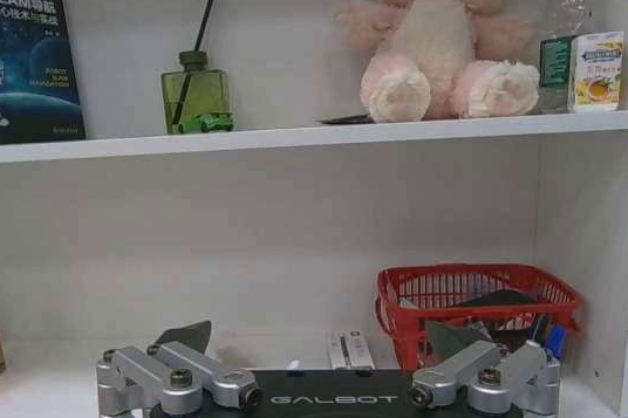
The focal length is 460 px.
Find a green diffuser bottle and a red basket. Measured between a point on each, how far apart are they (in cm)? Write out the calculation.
Green diffuser bottle: pixel (196, 91), depth ≈ 63.8 cm
Red basket: pixel (436, 288), depth ≈ 70.8 cm
Difference in the image plane ≈ 45.2 cm
Depth difference = 70.8 − 63.8 = 7.0 cm
Total distance = √(difference in the image plane² + depth difference²) = √(45.2² + 7.0²) = 45.7 cm
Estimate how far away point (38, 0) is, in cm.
61.5
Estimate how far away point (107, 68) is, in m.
0.67
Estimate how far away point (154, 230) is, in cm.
72.4
